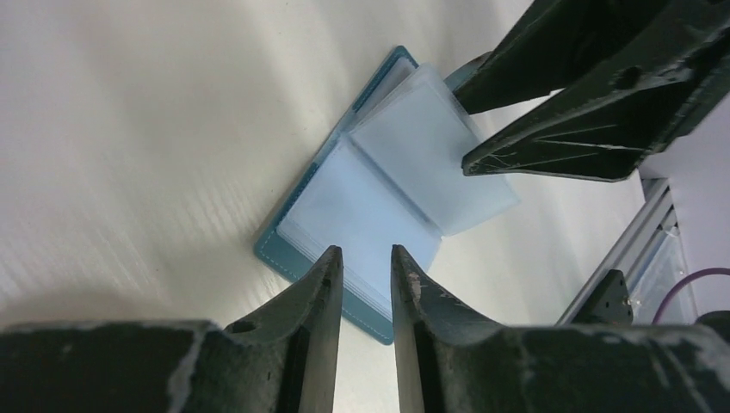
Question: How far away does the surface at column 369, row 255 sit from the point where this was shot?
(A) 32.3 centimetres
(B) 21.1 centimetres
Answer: B

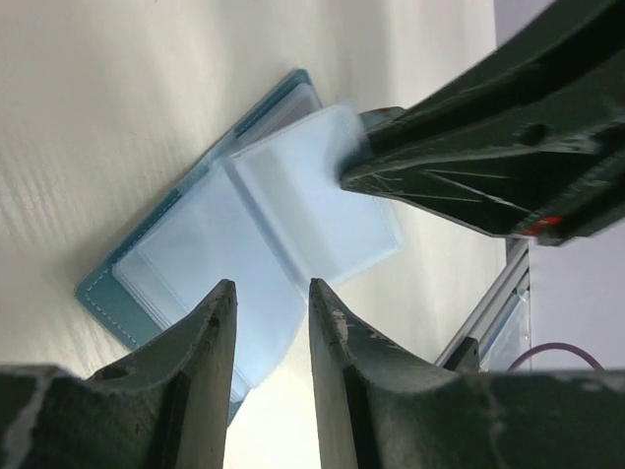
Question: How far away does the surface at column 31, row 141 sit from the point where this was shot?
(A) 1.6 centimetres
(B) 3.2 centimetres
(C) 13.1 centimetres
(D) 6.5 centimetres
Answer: C

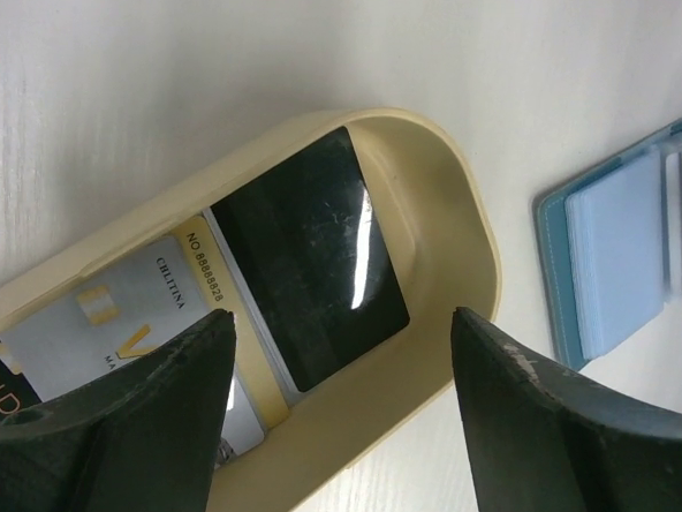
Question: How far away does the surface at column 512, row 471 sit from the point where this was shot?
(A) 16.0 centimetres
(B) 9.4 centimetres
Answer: B

